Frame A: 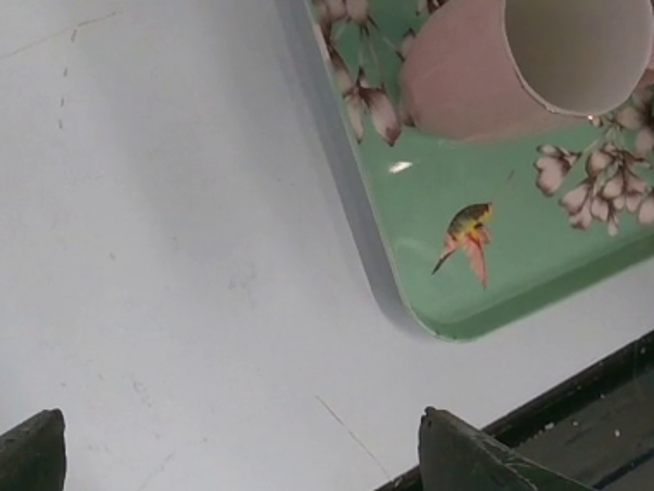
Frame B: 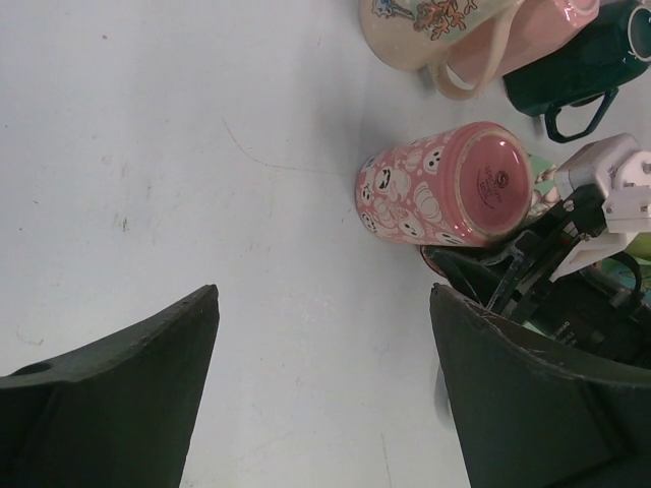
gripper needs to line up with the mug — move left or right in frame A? right
